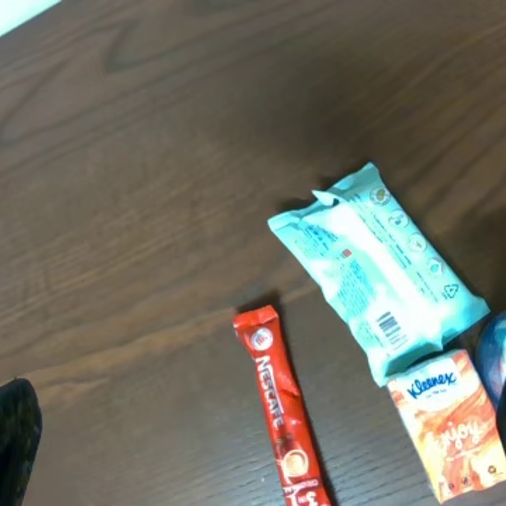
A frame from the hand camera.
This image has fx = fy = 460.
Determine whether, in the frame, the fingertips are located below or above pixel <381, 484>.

above

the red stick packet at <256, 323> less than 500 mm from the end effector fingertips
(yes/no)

yes

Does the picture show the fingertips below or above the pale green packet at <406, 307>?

below

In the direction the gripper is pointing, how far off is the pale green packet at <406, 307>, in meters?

0.180 m

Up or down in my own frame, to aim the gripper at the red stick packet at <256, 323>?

down

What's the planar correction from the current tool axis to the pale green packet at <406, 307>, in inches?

right: 3.7 in, down: 3.3 in

